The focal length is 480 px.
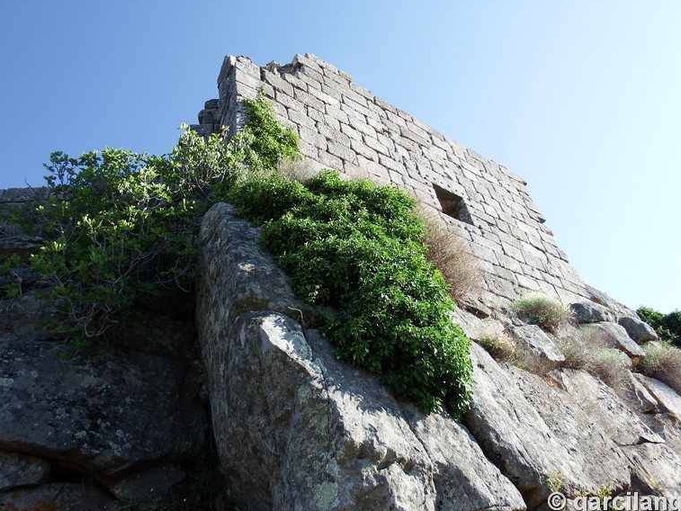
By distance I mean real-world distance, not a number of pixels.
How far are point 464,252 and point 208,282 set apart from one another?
3.30 meters

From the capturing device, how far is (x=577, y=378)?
505 cm

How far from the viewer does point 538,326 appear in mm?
5918

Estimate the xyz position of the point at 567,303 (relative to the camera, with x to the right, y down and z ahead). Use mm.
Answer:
(3373, 714, 7147)

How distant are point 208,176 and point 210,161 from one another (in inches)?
6.3

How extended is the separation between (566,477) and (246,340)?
89.7 inches

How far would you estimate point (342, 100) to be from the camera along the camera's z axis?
7913 millimetres

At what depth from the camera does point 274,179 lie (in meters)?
4.60

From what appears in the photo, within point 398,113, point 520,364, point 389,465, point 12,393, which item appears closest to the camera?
point 389,465

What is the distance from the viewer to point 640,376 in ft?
19.2

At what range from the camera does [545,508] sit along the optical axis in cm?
291

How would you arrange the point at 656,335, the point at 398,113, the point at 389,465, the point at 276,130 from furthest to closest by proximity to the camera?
the point at 398,113 > the point at 656,335 > the point at 276,130 > the point at 389,465

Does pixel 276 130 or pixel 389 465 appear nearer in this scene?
pixel 389 465

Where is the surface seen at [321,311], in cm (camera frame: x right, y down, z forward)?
(-13, 39, 335)

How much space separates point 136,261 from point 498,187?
24.1 ft

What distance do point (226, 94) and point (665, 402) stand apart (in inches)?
265

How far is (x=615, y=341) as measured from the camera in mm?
6278

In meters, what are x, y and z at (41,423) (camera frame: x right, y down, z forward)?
(-1.91, 1.07, 3.11)

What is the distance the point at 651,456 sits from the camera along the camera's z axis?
14.3 ft

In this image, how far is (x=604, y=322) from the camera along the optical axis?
679 centimetres

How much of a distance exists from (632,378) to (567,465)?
2920mm

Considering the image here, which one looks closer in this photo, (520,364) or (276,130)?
(520,364)
